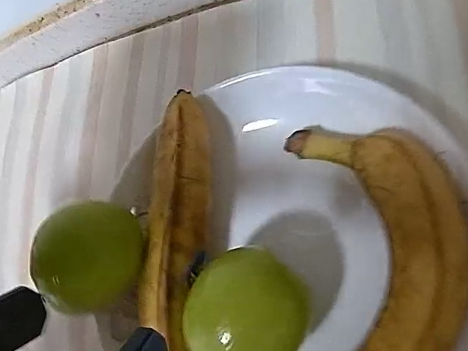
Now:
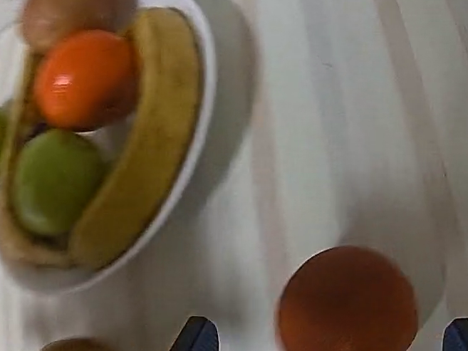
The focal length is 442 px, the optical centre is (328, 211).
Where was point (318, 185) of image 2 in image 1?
out of view
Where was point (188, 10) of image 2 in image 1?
[449, 156]
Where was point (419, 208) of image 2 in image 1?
out of view
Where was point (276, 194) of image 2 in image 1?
out of view
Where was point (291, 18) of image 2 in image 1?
out of view
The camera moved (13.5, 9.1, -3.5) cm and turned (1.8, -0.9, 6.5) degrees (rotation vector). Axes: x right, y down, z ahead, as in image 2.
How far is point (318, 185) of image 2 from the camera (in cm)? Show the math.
Same point in image 1: out of view, so can't triangulate
Estimated depth ≈ 21.6 cm
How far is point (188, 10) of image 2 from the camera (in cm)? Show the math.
Same point in image 1: (449, 156)
Lens distortion: too large to triangulate
Estimated depth ≈ 22.6 cm
